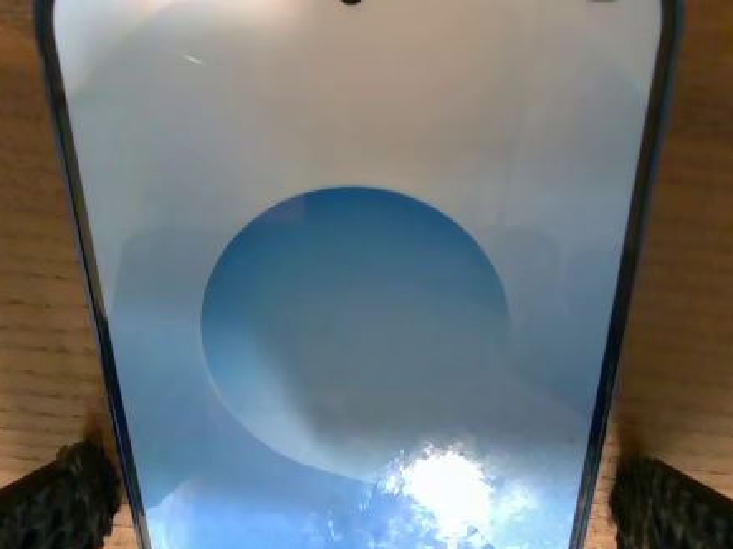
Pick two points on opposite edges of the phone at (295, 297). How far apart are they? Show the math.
Real span ≈ 7.5 cm
Edges: (91, 297), (627, 297)
Span in the image = 627 - 91 = 536 px
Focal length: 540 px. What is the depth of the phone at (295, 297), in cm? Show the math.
Depth = focal length × real span / span in the image = 540 × 7.5 / 536 = 7.6 cm
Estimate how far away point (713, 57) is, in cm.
7.1
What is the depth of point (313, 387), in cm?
7.9
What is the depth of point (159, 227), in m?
0.070
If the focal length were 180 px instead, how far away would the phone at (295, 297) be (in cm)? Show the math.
Depth = focal length × real span / span in the image = 180 × 7.5 / 536 = 2.5 cm
